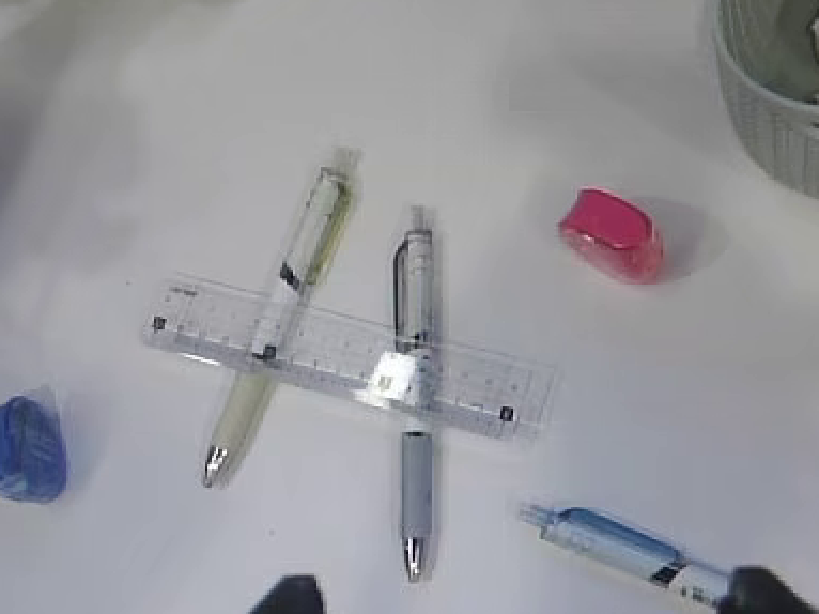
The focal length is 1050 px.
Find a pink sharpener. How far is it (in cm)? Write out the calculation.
Pixel: (608, 229)
Endpoints: (572, 212), (661, 263)
Apparent size = √((661 - 572)² + (263 - 212)²) = 103 px
Real size ≈ 3.8 cm
Depth = focal length × real size / apparent size = 1050 × 3.8 / 103 = 38.7 cm
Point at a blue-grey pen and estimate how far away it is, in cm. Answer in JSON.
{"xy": [578, 529], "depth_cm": 38.0}
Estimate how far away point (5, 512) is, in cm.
43.1
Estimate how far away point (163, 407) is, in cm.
43.0
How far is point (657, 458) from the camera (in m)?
0.39
